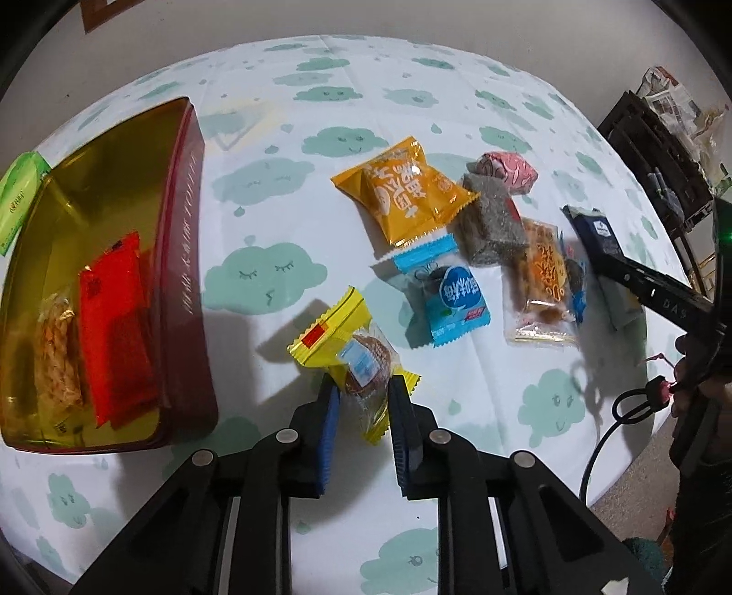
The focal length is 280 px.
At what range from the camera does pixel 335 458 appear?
122 millimetres

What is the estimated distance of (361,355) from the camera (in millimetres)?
113

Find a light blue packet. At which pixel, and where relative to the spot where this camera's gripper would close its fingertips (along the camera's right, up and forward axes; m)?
[451,293], offset (0.042, 0.043, 0.001)

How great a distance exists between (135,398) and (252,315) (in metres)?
0.083

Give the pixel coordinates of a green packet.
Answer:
(21,197)

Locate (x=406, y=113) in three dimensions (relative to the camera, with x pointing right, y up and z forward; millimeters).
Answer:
(40, 191, 222)

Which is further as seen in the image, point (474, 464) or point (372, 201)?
point (372, 201)

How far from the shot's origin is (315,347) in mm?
107

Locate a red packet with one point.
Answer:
(115,321)

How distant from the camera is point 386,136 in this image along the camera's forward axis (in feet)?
0.667

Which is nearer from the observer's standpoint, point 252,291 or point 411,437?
point 411,437

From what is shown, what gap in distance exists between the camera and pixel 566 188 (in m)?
0.226

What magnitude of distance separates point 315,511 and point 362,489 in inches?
1.03

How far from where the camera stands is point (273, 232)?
15.8 centimetres

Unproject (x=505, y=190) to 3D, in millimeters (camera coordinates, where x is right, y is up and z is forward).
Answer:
(97, 83, 164)

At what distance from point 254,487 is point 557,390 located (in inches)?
7.04

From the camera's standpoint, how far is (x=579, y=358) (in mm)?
159

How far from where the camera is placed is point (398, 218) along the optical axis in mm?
153

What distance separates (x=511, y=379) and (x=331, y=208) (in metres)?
0.152

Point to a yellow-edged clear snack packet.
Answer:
[352,355]

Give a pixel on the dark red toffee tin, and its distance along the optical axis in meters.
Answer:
(183, 256), 0.120 meters

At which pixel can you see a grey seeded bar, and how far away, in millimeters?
(492, 227), 149 millimeters

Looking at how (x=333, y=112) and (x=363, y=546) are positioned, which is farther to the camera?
(x=333, y=112)
